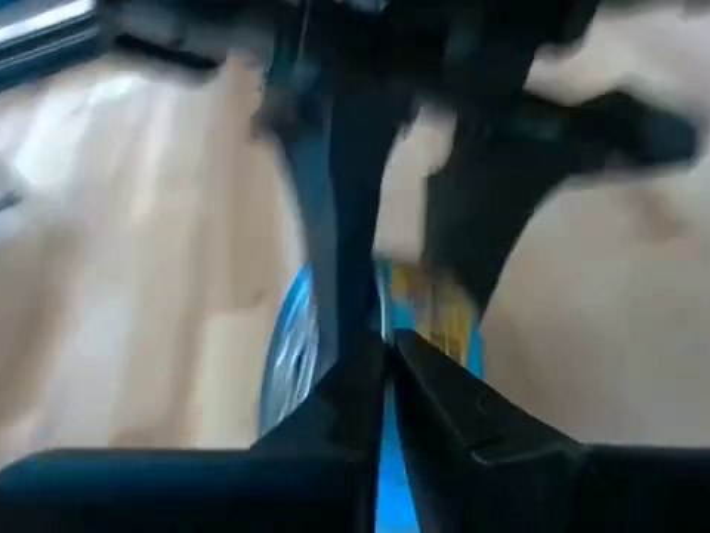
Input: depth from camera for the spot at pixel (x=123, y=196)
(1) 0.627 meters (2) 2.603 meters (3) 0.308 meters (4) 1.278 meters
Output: 3
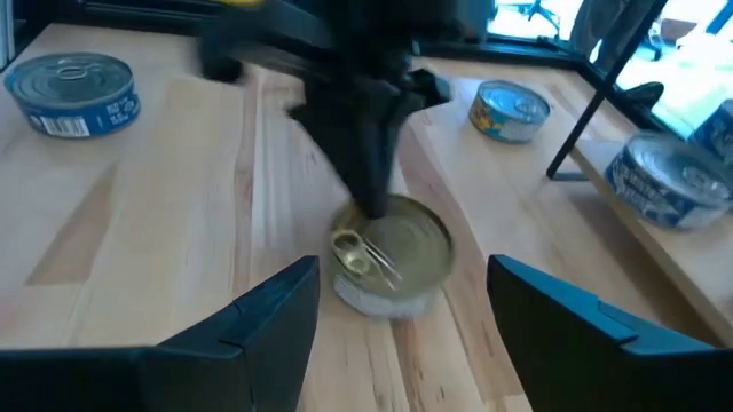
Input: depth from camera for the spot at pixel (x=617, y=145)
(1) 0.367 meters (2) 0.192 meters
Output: 1
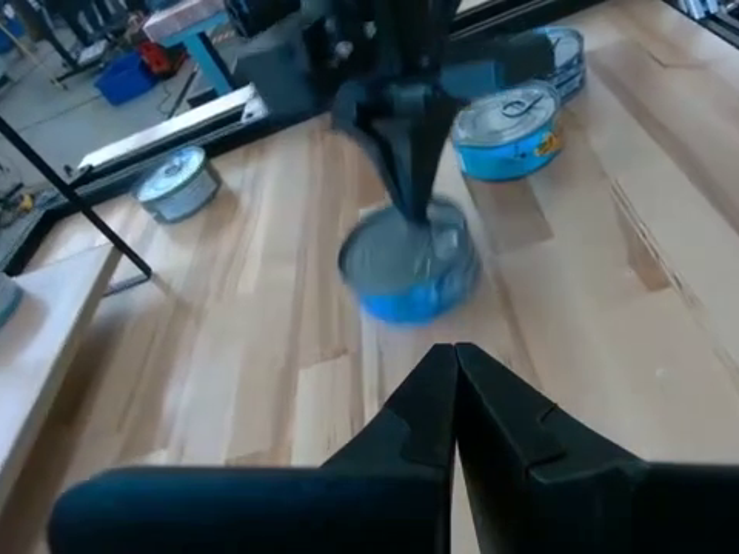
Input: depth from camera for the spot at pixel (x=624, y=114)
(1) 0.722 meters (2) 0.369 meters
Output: 2
